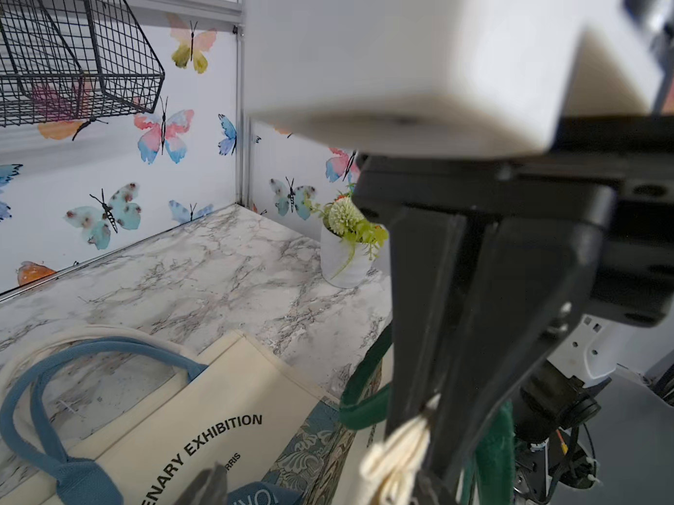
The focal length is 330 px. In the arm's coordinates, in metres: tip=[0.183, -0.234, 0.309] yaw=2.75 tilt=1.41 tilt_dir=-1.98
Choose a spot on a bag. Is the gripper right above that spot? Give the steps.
Bag: at (244, 404)
Spot straight below the gripper: below the image
Gap right in the image ≈ -0.051 m
Gap up in the image ≈ 0.225 m
Image right, in the arm's axes = (cos(yaw), sin(yaw)) = (cos(2.75), sin(2.75)) = (-0.924, 0.382)
Image up, in the arm's axes = (-sin(yaw), cos(yaw)) = (-0.382, -0.924)
Move = gap right × image right + gap up × image up = -0.051 × (-0.924, 0.382) + 0.225 × (-0.382, -0.924) = (-0.039, -0.227) m
Goal = tip + move = (0.183, -0.234) + (-0.039, -0.227) = (0.144, -0.461) m
Length of the move = √((-0.039)² + (-0.227)²) = 0.230 m
Lined up (within 0.02 m)? 0.230 ≥ 0.02, so no
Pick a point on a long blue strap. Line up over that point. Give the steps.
Long blue strap: at (88, 493)
Spot straight below the gripper: below the image
Gap right in the image ≈ -0.181 m
Gap up in the image ≈ 0.104 m
Image right, in the arm's axes = (cos(yaw), sin(yaw)) = (cos(2.75), sin(2.75)) = (-0.924, 0.382)
Image up, in the arm's axes = (-sin(yaw), cos(yaw)) = (-0.382, -0.924)
Move = gap right × image right + gap up × image up = -0.181 × (-0.924, 0.382) + 0.104 × (-0.382, -0.924) = (0.128, -0.165) m
Goal = tip + move = (0.183, -0.234) + (0.128, -0.165) = (0.311, -0.399) m
Length of the move = √(0.128² + (-0.165)²) = 0.209 m
Lined up before moving (within 0.02 m)? 0.209 ≥ 0.02, so no
